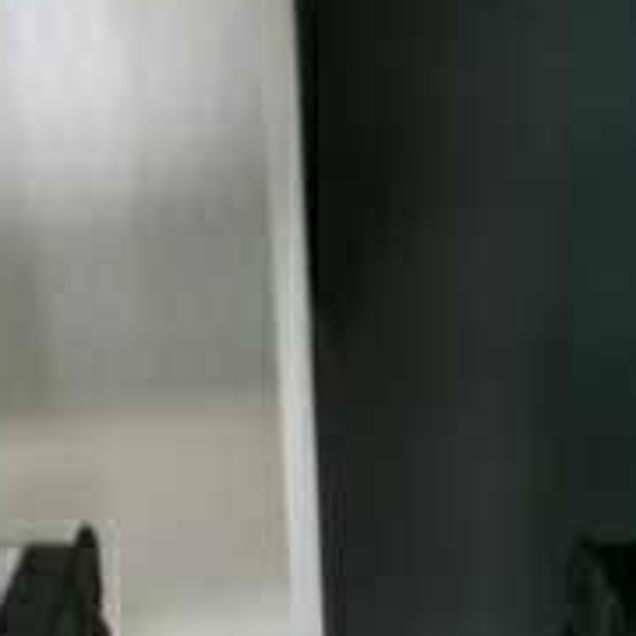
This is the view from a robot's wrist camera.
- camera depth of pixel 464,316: 0.130 metres
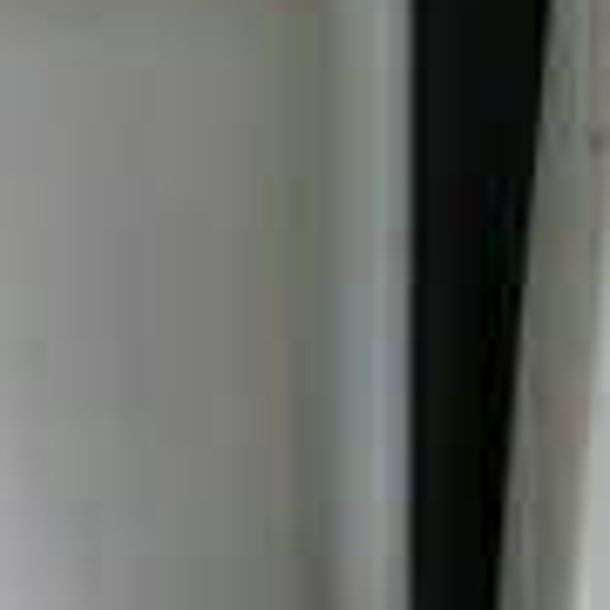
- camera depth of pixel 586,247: 0.180 metres
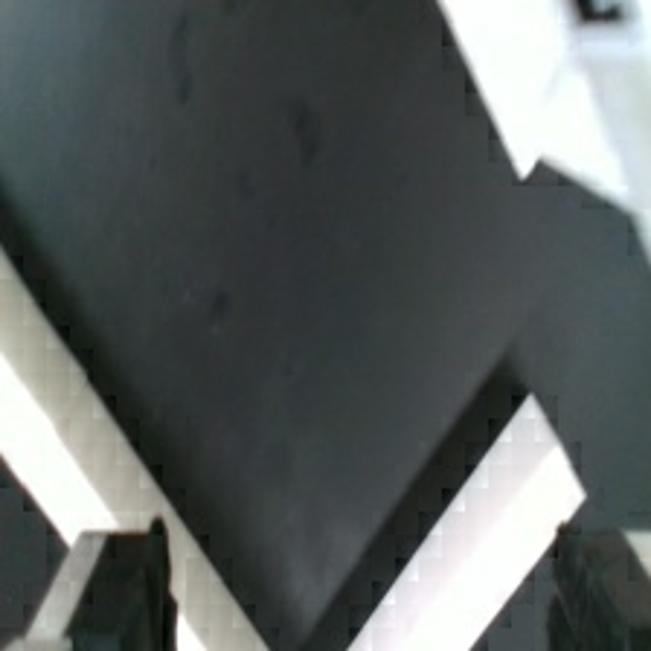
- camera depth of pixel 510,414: 0.227 metres
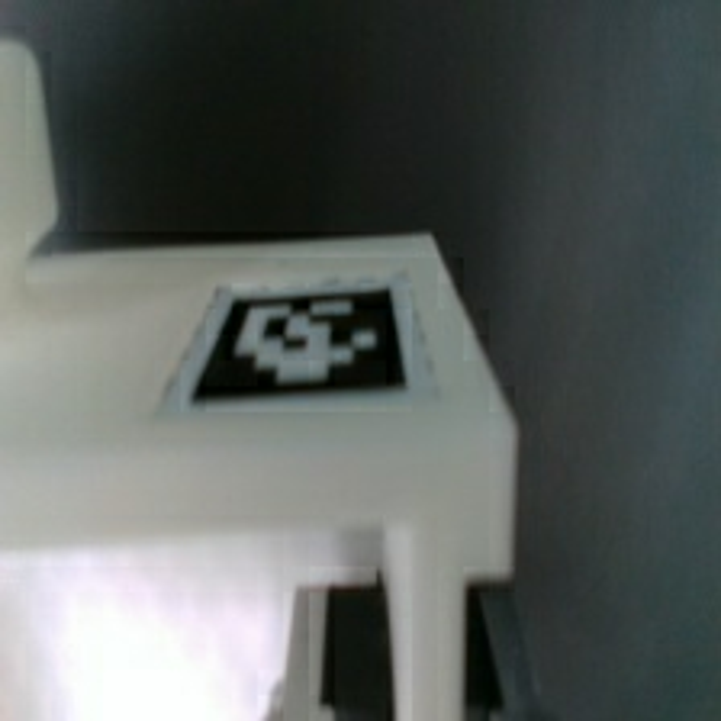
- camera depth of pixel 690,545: 0.139 metres
